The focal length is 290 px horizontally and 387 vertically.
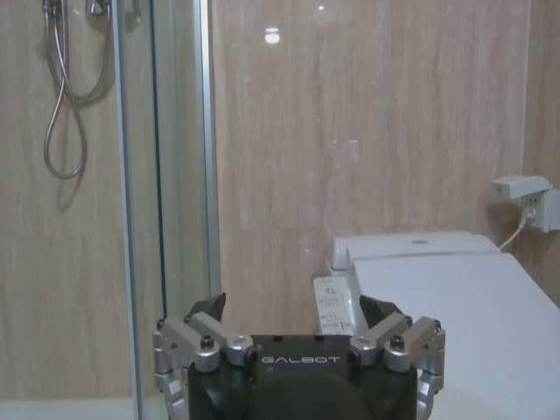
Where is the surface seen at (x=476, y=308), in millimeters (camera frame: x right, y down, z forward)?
(391, 139, 568)

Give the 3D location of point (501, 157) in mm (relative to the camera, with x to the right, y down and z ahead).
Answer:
(731, -149, 937)

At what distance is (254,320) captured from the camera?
969mm

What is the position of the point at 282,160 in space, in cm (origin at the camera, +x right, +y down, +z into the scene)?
(-0.1, -14.3, 97.5)

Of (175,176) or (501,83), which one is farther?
(501,83)

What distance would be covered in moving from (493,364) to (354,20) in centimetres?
84.6

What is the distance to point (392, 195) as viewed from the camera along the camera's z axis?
97.3 centimetres

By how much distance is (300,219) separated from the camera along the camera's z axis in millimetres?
977

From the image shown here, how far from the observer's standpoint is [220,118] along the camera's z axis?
0.966 m

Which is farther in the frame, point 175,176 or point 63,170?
point 63,170

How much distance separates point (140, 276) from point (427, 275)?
593 mm

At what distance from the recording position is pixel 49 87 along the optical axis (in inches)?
36.87

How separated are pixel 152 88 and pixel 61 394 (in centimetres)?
90.1

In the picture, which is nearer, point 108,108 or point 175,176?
point 175,176

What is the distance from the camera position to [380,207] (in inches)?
38.44

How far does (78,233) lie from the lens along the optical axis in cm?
95.8

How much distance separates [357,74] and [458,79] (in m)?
0.335

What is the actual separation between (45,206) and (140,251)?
0.693 meters

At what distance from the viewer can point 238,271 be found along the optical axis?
972 millimetres

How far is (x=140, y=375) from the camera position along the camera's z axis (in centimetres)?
52.1

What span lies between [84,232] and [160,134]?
0.587 meters
